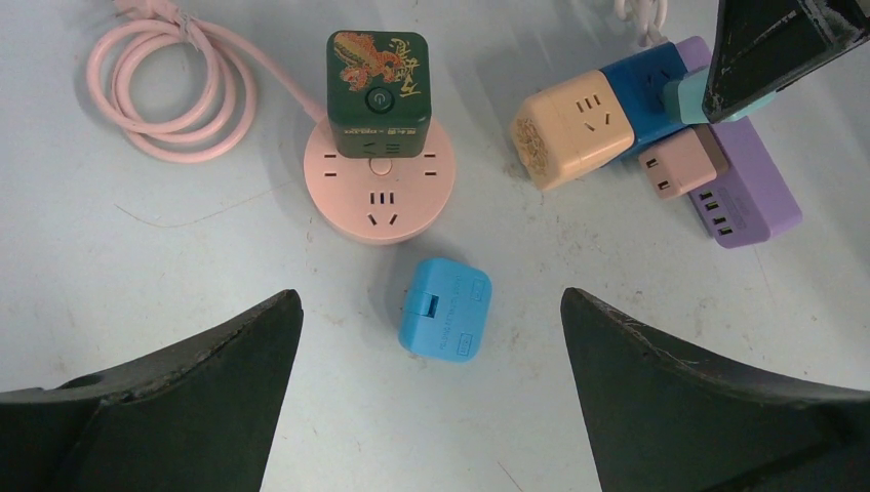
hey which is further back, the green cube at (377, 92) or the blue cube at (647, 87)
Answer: The blue cube
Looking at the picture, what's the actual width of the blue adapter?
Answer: 5.9 centimeters
